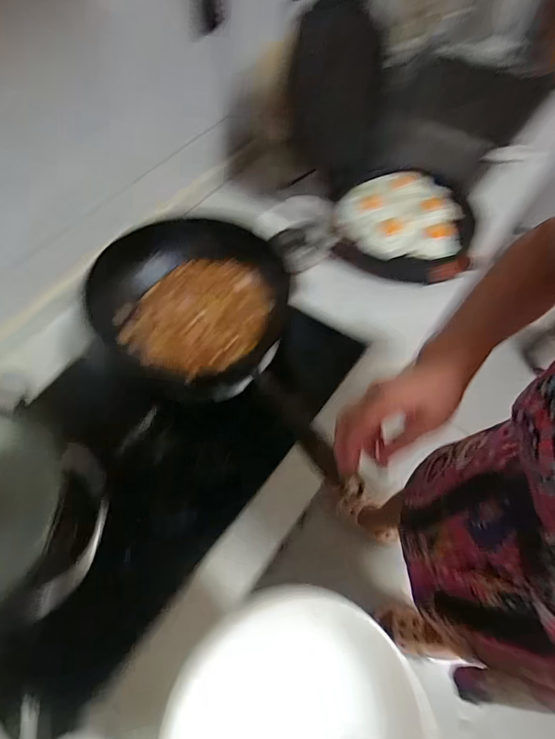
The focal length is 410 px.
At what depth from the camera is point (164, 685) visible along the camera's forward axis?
0.502 metres

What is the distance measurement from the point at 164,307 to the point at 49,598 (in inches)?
17.60

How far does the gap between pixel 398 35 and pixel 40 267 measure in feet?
4.305

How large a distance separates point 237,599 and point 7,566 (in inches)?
11.95

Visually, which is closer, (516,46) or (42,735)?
(42,735)

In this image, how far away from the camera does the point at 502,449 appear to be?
0.463m

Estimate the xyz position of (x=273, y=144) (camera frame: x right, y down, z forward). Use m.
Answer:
(-0.012, -0.602, 1.098)

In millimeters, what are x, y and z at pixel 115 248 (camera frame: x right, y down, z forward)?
(-262, -195, 663)

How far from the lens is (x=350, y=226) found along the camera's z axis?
821 millimetres

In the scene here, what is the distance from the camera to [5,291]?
0.777 meters

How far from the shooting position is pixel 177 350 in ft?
2.113

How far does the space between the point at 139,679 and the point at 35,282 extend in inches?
27.60

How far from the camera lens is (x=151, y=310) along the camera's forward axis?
0.684 meters

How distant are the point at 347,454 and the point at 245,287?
442 millimetres

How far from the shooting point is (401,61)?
1.340 metres

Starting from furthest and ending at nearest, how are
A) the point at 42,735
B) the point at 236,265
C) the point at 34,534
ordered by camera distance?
the point at 236,265
the point at 34,534
the point at 42,735

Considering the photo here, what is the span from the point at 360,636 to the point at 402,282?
65.3 centimetres

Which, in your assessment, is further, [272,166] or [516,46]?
[516,46]

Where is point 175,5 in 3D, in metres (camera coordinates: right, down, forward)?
(-0.189, -0.673, 0.758)

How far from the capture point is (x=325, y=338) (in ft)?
2.440

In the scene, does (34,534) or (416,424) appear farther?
(34,534)

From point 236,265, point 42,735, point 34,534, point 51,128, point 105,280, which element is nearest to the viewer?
point 42,735

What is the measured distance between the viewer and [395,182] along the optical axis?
2.931ft
